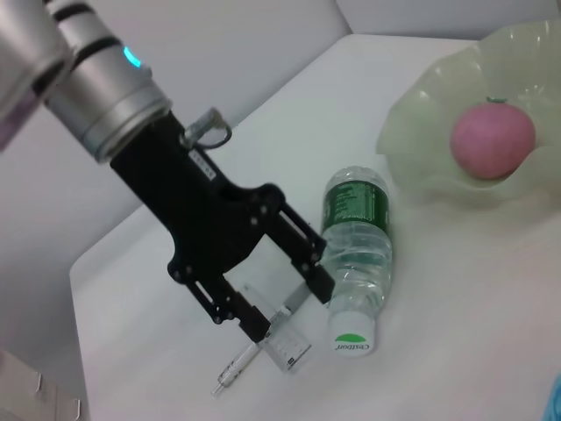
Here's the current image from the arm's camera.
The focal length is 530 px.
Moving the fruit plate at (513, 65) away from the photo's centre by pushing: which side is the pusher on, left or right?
left
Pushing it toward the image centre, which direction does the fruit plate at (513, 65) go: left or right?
left
